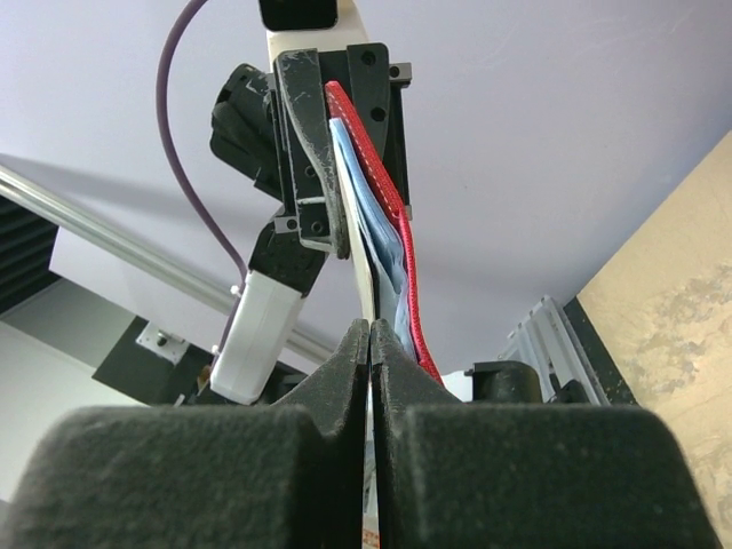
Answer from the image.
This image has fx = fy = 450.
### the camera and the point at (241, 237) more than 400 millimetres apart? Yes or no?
yes

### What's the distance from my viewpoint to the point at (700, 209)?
524 millimetres

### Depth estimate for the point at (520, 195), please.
657 millimetres

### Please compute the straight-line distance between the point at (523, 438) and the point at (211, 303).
799 millimetres

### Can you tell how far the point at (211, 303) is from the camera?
776 millimetres

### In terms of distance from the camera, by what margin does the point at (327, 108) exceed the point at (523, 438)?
188 millimetres

